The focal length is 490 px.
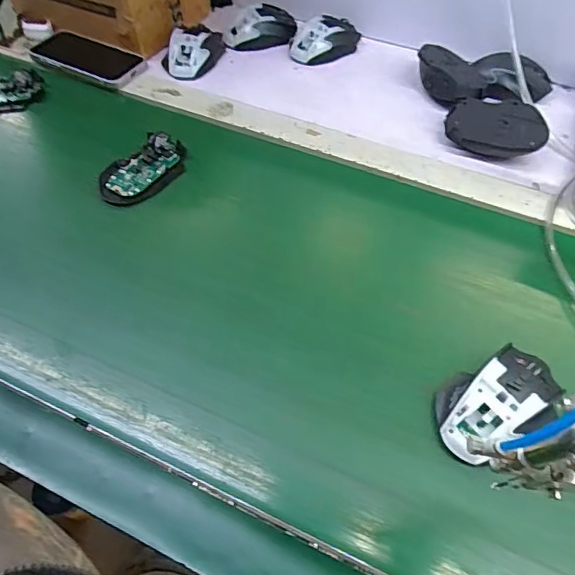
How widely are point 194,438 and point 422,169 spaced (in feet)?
1.36

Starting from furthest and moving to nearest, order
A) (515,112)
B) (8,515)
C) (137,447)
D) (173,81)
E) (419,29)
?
(419,29)
(173,81)
(515,112)
(137,447)
(8,515)

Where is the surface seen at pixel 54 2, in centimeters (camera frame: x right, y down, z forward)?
(-34.7, -42.4, 73.2)

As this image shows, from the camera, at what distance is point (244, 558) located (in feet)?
1.17

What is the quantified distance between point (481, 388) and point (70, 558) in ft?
1.05

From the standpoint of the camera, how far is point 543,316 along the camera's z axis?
495 mm

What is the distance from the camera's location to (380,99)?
68.5 cm

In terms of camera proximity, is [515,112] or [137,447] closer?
[137,447]

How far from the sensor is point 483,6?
0.79 meters

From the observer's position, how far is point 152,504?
0.36 metres

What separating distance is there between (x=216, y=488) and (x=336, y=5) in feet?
2.66

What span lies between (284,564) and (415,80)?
63.1cm

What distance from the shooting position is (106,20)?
2.319ft

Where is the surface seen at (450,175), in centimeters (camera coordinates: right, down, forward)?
(19.9, -13.6, 60.0)

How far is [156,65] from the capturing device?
721 mm

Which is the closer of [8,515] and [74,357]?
[8,515]

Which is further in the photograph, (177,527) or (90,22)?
(90,22)

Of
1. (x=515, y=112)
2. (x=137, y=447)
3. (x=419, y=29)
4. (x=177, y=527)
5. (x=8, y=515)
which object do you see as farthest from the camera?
(x=419, y=29)

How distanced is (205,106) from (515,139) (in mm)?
397

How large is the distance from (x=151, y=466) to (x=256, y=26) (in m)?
0.65

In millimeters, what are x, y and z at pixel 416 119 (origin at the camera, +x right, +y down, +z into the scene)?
(172, -224, 658)

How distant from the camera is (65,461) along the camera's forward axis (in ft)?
1.27

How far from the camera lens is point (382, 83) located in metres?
0.71
